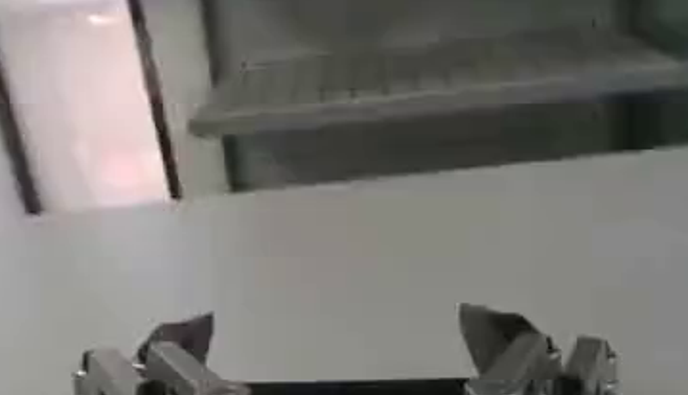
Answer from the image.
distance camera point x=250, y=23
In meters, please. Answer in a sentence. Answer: The camera depth at point x=250, y=23 is 1.47 m.
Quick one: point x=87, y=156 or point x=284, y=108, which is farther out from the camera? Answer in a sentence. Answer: From the camera's viewpoint, the farther of point x=284, y=108 and point x=87, y=156 is point x=87, y=156.
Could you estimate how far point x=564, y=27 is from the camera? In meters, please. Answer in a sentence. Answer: The depth of point x=564, y=27 is 1.45 m.
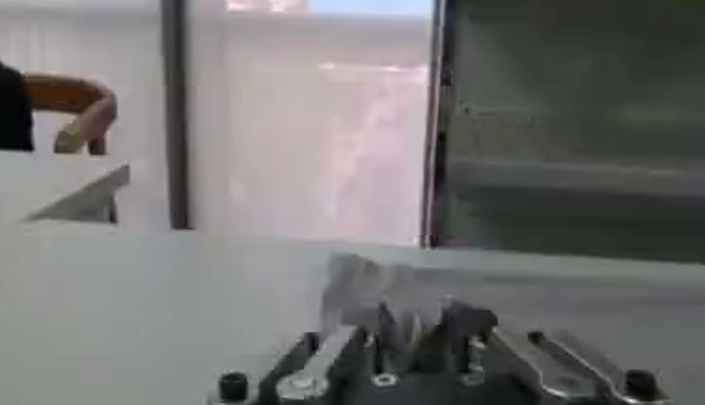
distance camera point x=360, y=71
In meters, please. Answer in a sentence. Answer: The camera depth at point x=360, y=71 is 1.62 m.
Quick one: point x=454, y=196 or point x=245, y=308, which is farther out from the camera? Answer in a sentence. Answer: From the camera's viewpoint, the farther of point x=245, y=308 and point x=454, y=196 is point x=454, y=196.
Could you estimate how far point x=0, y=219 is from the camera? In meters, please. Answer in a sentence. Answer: The depth of point x=0, y=219 is 0.52 m.
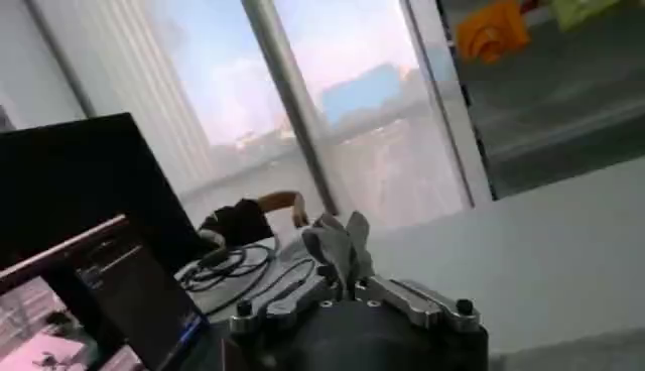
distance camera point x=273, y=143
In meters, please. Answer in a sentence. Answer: The camera depth at point x=273, y=143 is 1.92 m.
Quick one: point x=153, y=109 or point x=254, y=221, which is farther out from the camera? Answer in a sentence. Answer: From the camera's viewpoint, the farther of point x=254, y=221 and point x=153, y=109 is point x=153, y=109.
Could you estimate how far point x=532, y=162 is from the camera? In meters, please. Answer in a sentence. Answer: The depth of point x=532, y=162 is 1.41 m.
